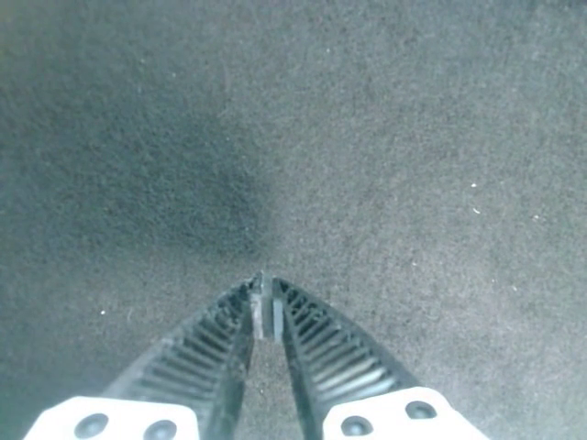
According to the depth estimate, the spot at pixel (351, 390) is 8.5 cm from the camera.
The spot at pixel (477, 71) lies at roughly 13.9 cm from the camera.
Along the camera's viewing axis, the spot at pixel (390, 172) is 14.3 cm out.
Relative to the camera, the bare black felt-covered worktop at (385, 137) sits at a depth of 14.1 cm.
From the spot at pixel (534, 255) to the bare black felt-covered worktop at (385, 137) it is 7.0 cm.
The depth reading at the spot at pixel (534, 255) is 15.1 cm.
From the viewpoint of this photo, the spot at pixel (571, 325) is 15.6 cm away.
